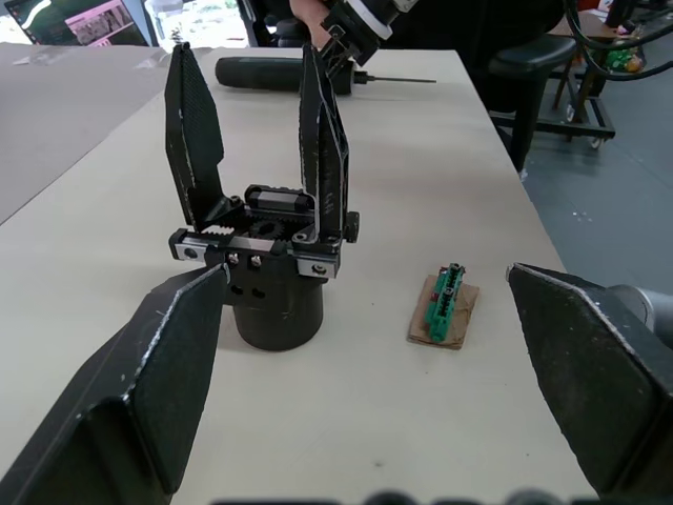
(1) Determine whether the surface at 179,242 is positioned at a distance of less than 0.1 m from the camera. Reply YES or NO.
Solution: NO
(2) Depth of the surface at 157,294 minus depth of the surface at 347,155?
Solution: -0.091 m
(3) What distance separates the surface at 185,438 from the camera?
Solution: 0.073 m
